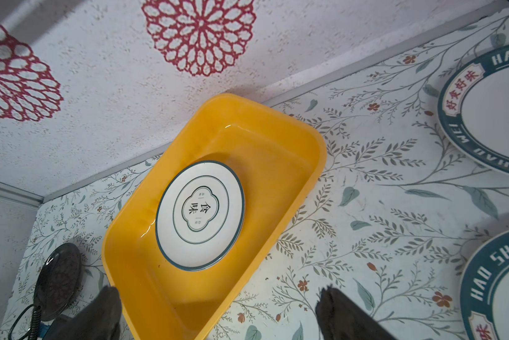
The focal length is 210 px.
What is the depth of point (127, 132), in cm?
50.4
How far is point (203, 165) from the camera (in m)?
0.386
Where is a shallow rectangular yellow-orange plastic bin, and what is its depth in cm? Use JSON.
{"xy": [175, 302], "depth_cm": 34.0}
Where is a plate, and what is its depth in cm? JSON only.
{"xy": [466, 94], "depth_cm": 27.2}
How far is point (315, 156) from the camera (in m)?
0.283
